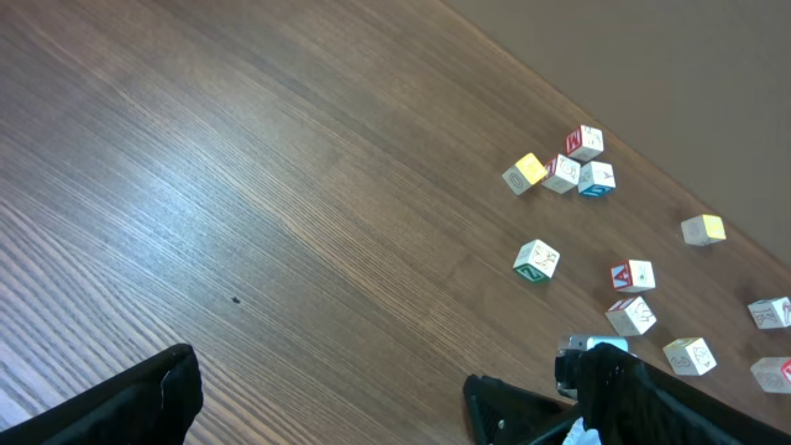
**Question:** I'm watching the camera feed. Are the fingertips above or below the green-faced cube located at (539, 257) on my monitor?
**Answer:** Below

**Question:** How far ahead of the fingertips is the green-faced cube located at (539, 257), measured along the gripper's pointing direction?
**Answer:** 0.278 meters

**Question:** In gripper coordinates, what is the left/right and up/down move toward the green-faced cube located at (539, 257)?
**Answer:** Right by 0.145 meters, then down by 0.137 meters

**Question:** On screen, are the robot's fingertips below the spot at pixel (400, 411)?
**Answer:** No

